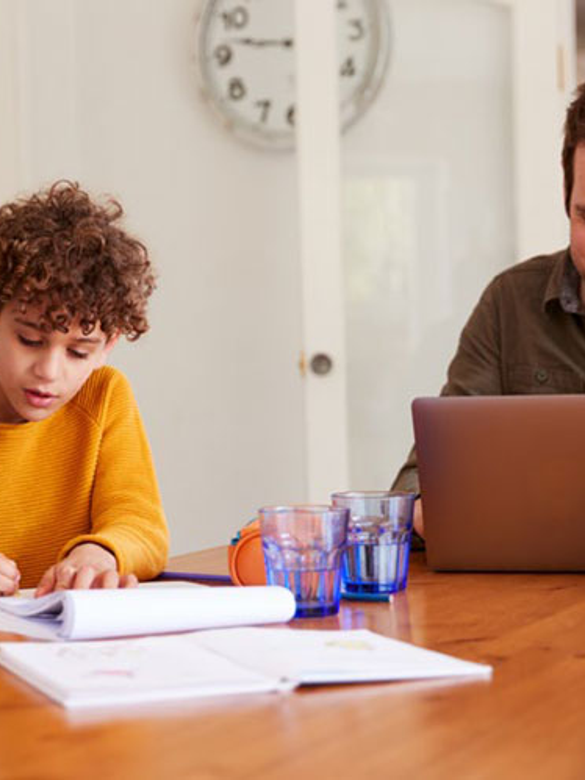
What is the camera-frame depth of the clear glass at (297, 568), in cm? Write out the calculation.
Edges: (303, 505), (303, 618)
Physical size across the line of sight ≈ 9.7 cm
Apparent size = 618 − 505 = 113 px
Focal length ≈ 1400 px
Distance = focal length × physical size ÷ apparent size = 1400 × 9.7 ÷ 113 = 120.2 cm
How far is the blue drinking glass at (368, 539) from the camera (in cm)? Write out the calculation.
Edges: (373, 491), (373, 599)
Physical size across the line of sight ≈ 9.9 cm
Apparent size = 599 − 491 = 108 px
Distance = focal length × physical size ÷ apparent size = 1400 × 9.9 ÷ 108 = 128.3 cm
